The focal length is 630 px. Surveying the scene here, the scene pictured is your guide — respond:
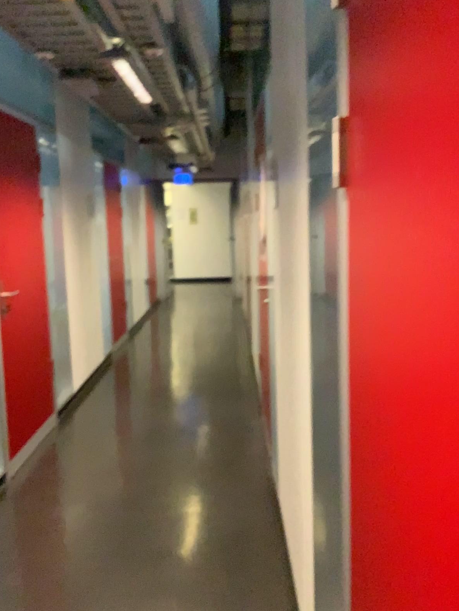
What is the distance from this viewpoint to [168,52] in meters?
3.67

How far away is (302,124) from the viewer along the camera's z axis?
6.77ft

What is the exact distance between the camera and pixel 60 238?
15.2ft

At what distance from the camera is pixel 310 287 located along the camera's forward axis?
1.69 metres

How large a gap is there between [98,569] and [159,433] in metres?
1.71

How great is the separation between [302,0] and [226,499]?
2.35 m

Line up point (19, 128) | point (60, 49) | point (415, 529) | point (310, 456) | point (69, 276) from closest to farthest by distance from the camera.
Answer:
point (415, 529) → point (310, 456) → point (60, 49) → point (19, 128) → point (69, 276)

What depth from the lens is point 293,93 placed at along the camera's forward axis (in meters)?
2.04

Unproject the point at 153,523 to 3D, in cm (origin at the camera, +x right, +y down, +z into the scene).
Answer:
(-36, 104, 302)

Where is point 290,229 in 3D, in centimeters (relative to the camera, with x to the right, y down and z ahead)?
(21, -26, 216)

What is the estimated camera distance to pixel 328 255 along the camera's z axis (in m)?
1.53

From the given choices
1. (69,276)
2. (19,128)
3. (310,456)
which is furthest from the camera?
(69,276)

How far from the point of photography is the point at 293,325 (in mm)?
2218

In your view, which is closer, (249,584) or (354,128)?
(354,128)

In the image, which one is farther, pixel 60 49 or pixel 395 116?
pixel 60 49

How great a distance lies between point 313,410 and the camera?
174cm

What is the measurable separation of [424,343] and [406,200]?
0.17 m

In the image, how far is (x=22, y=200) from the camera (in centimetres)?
388

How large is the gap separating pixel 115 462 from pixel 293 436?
1.75m

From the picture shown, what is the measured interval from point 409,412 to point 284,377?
1729 millimetres

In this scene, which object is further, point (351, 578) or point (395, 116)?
point (351, 578)

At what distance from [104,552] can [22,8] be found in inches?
91.4

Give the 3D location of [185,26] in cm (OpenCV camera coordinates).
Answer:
(-23, -148, 329)
